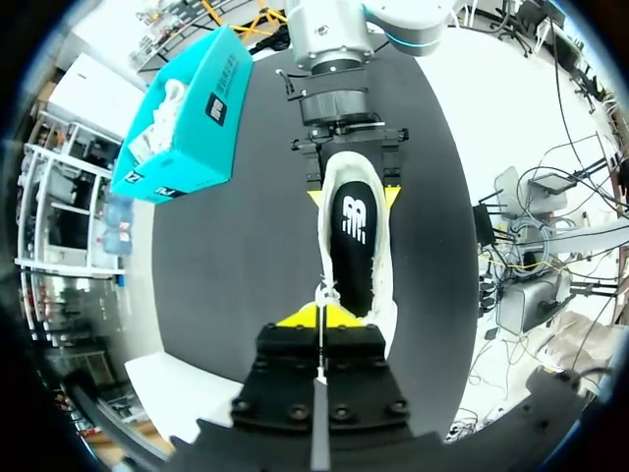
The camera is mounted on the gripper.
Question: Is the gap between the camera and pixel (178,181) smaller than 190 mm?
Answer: no

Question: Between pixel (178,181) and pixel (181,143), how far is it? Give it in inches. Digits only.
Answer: 4.6

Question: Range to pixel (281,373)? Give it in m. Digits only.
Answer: 0.065

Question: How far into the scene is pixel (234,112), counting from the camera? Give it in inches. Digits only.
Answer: 14.3

